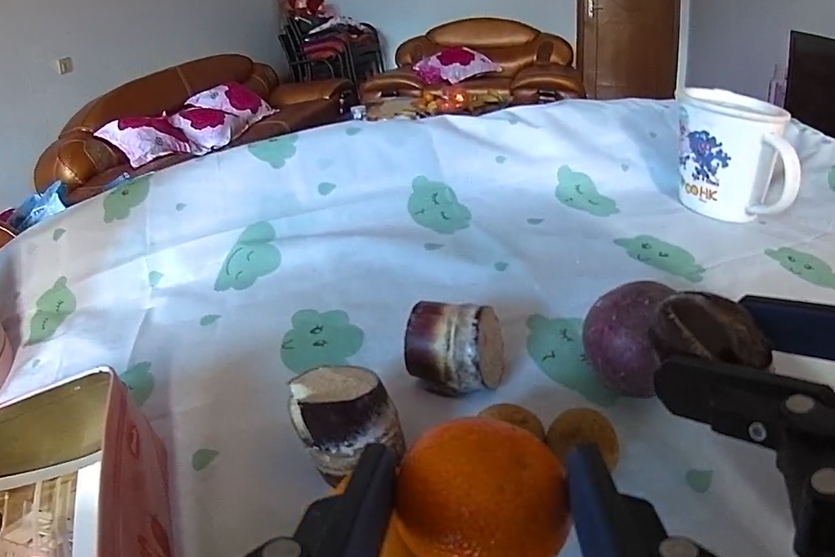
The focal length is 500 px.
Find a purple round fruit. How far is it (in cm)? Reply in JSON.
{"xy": [615, 336], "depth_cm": 18.7}
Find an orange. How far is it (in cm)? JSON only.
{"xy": [478, 487], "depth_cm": 11.0}
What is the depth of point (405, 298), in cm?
28.1
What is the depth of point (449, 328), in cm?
20.4
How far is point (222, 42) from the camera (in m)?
2.918
